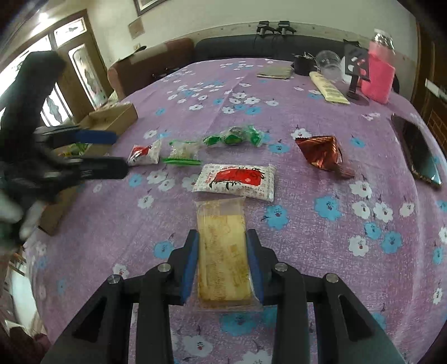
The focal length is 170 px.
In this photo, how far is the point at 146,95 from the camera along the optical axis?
1.352ft

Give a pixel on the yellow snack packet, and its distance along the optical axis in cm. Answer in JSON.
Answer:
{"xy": [221, 252], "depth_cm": 11.0}

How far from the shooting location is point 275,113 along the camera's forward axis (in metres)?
0.231

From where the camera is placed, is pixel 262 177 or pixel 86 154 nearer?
pixel 262 177

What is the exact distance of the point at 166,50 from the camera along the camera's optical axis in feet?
3.807

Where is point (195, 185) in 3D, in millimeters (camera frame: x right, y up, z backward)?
(-27, 4, -167)

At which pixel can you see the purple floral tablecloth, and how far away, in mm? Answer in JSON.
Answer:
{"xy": [307, 238], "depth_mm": 117}

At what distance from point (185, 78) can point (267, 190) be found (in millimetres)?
497

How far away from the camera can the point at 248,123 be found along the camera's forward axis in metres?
0.223

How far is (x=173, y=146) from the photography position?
0.190 meters

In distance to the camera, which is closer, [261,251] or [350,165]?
[261,251]

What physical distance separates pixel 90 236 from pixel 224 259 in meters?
0.161

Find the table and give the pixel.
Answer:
(363, 265)

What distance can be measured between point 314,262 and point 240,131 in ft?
0.503

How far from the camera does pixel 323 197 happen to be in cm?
13.5

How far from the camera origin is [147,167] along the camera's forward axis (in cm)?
20.4

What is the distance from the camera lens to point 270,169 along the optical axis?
15.8cm

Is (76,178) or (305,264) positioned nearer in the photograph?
(76,178)

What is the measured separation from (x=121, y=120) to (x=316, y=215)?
1.168ft

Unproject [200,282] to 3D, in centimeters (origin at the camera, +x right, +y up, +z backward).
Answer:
(-1.5, -5.9, -9.8)

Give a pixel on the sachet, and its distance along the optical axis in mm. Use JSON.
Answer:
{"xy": [234, 182], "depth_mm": 148}
